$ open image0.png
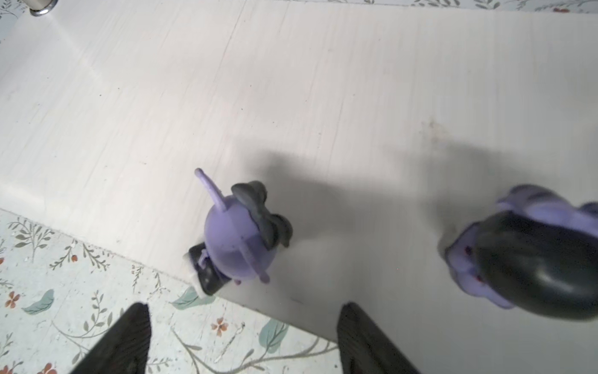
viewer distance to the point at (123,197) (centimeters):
16.3
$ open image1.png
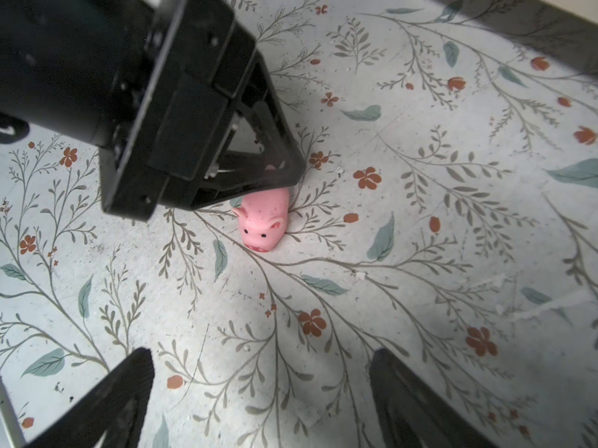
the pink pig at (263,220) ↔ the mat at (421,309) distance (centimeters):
10.2
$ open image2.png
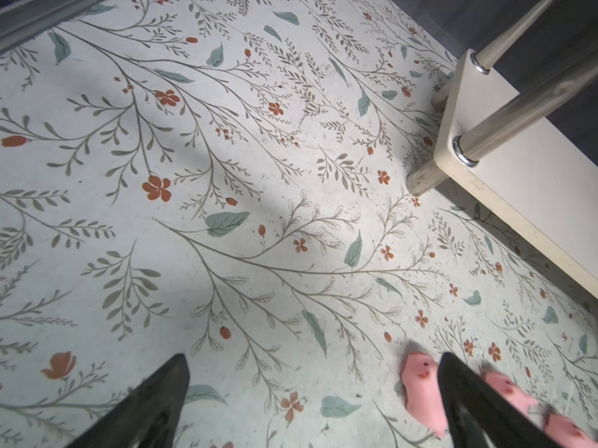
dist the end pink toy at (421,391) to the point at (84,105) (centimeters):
30.3
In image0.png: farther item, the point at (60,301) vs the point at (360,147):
point at (60,301)
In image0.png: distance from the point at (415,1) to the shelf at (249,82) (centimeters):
20.4
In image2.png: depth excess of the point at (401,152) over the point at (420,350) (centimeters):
7.7
